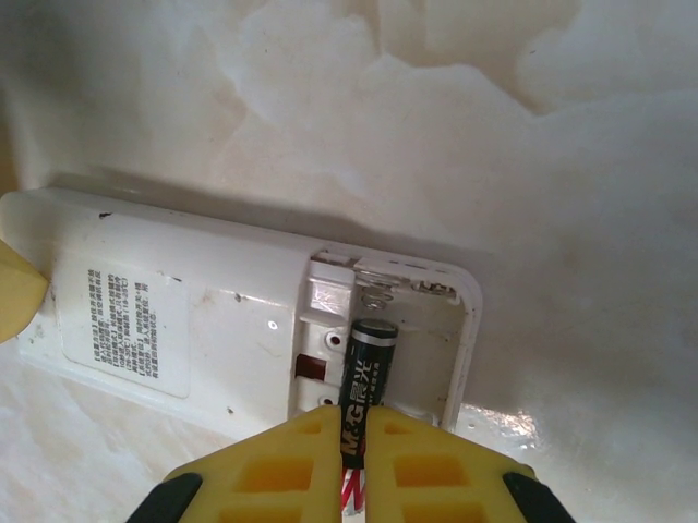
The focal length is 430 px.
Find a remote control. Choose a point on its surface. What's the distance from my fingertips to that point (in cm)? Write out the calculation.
Where the fingertips would meet: at (352, 428), depth ~ 9.3 cm
Remote control: at (175, 316), depth ~ 9.9 cm
Forward = object depth - fingertip depth = 9.9 - 9.3 = 0.6 cm
Right of the fingertips ~ -4.1 cm
Down from the fingertips ~ -2.4 cm
Distance = sqrt(forward**2 + right**2 + down**2) = sqrt(0.6**2 + (-4.1)**2 + (-2.4)**2) = 4.8 cm
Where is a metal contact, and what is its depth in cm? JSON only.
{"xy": [378, 292], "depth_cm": 9.3}
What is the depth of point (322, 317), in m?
0.091
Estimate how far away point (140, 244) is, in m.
0.098
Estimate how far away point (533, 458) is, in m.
0.100
